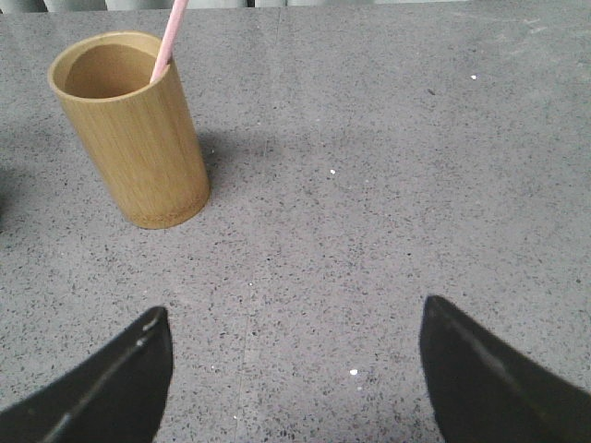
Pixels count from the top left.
[INFO] jaw alignment to the chopstick at (167, 41): 8.2 centimeters left; 6.9 centimeters up
[INFO] the chopstick at (167, 41) ahead of fingertips along the gripper's axis: 20.4 centimeters
